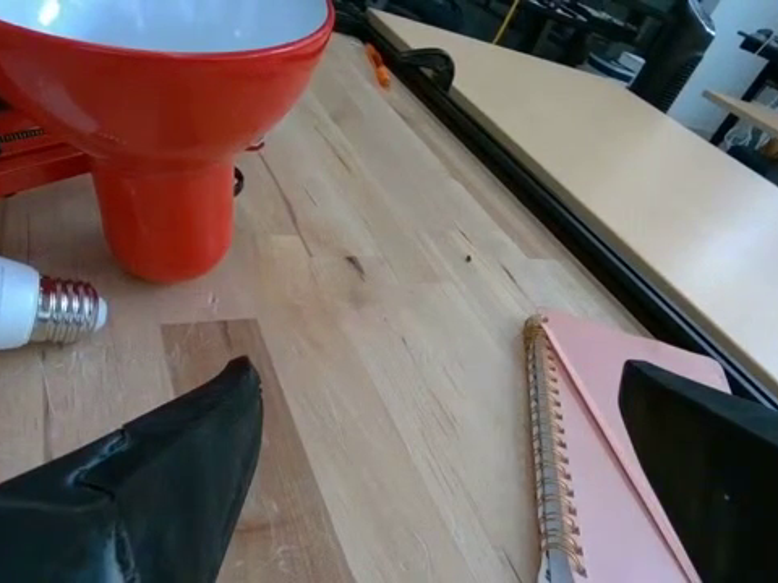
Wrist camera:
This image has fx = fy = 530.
the red lamp shade left or right of hand = left
the red lamp shade above/below tool axis (wrist cam) (mm) = up: 60
TCP to the red lamp shade along tool axis (mm) = 53
